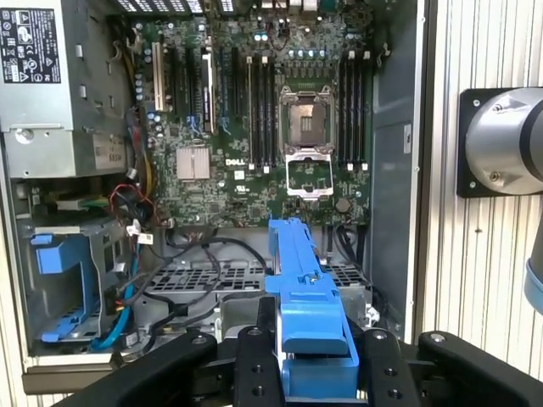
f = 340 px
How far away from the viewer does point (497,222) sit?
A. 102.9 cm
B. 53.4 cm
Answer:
B.
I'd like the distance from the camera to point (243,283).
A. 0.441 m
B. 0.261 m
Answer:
A.
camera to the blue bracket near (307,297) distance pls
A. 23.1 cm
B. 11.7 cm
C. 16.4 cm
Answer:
B.
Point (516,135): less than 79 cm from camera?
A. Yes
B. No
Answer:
A.
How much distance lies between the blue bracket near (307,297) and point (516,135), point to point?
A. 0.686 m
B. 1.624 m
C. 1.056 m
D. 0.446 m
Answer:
D.
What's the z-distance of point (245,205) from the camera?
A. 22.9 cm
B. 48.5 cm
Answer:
B.
